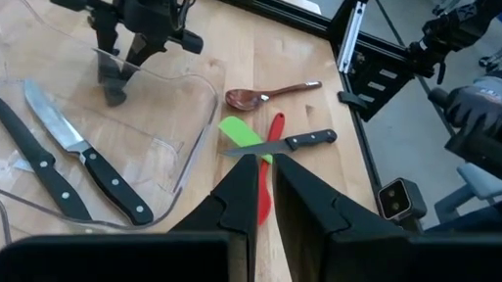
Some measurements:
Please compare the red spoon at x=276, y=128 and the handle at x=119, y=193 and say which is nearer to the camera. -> That would be the handle.
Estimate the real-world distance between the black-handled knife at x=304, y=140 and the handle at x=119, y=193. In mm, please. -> approx 242mm
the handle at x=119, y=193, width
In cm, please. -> 2.1cm wide.
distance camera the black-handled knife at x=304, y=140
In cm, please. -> Close to 42.2cm.
